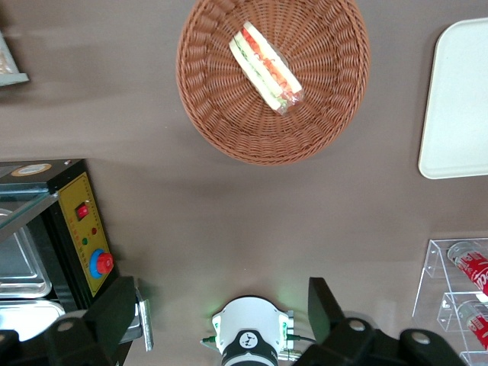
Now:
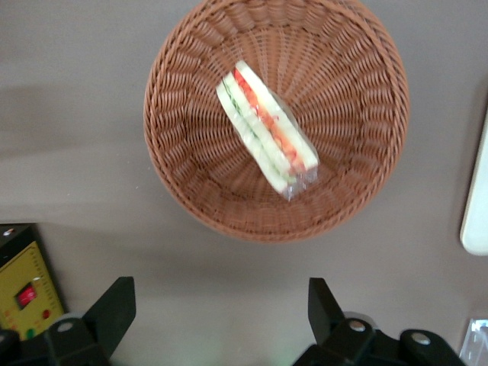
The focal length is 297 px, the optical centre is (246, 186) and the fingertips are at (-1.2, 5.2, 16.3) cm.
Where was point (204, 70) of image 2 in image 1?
[220, 31]
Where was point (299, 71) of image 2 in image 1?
[290, 30]
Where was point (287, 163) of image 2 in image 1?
[280, 89]
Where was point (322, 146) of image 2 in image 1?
[309, 90]
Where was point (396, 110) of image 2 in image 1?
[360, 57]
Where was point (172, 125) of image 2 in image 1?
[196, 73]
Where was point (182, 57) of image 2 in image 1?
[205, 19]
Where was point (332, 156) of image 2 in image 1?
[316, 98]
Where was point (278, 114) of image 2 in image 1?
[274, 58]
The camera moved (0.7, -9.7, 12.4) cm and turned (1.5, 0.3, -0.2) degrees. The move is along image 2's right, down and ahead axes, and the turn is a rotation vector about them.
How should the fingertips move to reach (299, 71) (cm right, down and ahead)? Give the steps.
Same point in image 1: (290, 30)
Lens distortion: small
Without the rotation = (290, 30) rotated by (-1.5, -0.3, 0.2) degrees = (288, 40)
Shift in y = 40 − 71 = -31 px
Pixels from centre = 40 − 186 = -146 px
Depth = (focal length × move down − pixels from centre × move ahead) / shift = (297 × (-9.7) − (-146) × 12.4) / (-31) = (-2880.9 − (-1810.4)) / (-31) = -1070.5 / (-31) = 34.5 cm
Right of the camera = (x − centre x) × depth / focal length = (299 − 246) × 34.5 / 297 = 6.2 cm
Down from the camera = (y − centre y) × depth / focal length = (71 − 186) × 34.5 / 297 = -13.4 cm
From the fingertips = (right, down, depth) − fingertips = (6.2, -13.4, 34.5) − (-1.2, 5.2, 16.3) = (7.4, -18.6, 18.2) cm
Between the fingers? no
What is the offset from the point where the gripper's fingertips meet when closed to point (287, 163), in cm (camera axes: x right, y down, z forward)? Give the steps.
Same point in image 1: (280, 89)
Lens distortion: small
Without the rotation = (280, 89) rotated by (-1.5, -0.3, 0.2) degrees = (278, 98)
Shift in y = 98 − 163 = -65 px
Pixels from centre = 98 − 186 = -88 px
Depth = (focal length × move down − pixels from centre × move ahead) / shift = (297 × (-9.7) − (-88) × 12.4) / (-65) = (-2880.9 − (-1091.2)) / (-65) = -1789.7 / (-65) = 27.5 cm
Right of the camera = (x − centre x) × depth / focal length = (287 − 246) × 27.5 / 297 = 3.8 cm
Down from the camera = (y − centre y) × depth / focal length = (163 − 186) × 27.5 / 297 = -2.1 cm
From the fingertips = (right, down, depth) − fingertips = (3.8, -2.1, 27.5) − (-1.2, 5.2, 16.3) = (5.0, -7.3, 11.2) cm
Between the fingers? no
